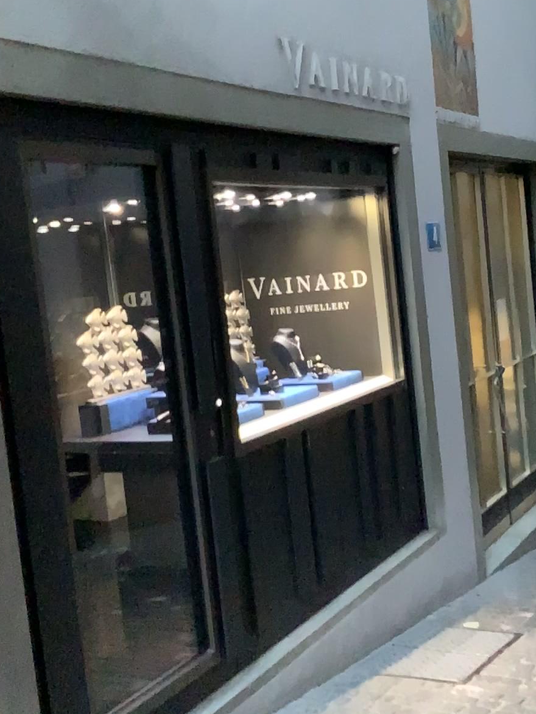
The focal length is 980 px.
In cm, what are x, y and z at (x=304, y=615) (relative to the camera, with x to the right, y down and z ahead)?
(16, 110, 419)

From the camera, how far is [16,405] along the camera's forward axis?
2843mm

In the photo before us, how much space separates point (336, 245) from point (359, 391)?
27.2 inches

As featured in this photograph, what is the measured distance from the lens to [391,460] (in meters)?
4.96

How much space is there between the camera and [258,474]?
4.00 meters

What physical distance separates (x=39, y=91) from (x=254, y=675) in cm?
226

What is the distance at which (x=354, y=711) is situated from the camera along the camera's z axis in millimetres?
3704

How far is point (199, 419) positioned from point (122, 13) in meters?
1.46

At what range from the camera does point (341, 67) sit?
14.9 ft

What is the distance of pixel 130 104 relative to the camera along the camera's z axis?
10.8ft

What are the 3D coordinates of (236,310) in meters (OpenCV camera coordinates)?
(-0.12, -0.18, 3.81)

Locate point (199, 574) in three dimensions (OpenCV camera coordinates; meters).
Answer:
(-0.25, 0.79, 3.59)

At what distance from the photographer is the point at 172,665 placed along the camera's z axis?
11.4 feet

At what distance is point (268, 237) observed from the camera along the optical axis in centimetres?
408

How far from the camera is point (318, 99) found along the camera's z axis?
4.36m
